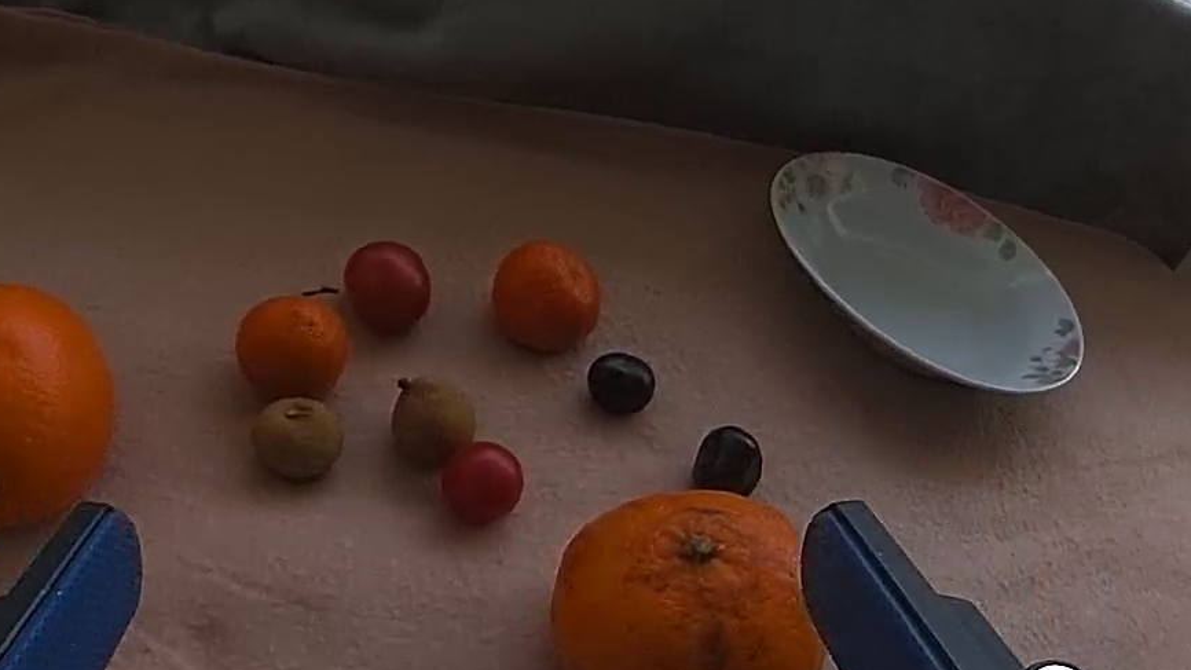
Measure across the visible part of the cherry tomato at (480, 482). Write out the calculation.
True size ≈ 2.5 cm
Edges: (444, 501), (519, 463)
Size in the image = sqrt((519 - 444)^2 + (501 - 463)^2) = 84 px
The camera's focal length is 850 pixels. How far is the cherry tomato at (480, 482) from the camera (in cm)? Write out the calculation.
Distance = focal length * true size / size in the image = 850 * 2.5 / 84 = 25.3 cm
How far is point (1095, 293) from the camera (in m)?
0.428
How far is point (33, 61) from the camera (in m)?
0.374
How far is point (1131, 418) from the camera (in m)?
0.341
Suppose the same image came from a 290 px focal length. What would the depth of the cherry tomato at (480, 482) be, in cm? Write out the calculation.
Distance = focal length * true size / size in the image = 290 * 2.5 / 84 = 8.6 cm
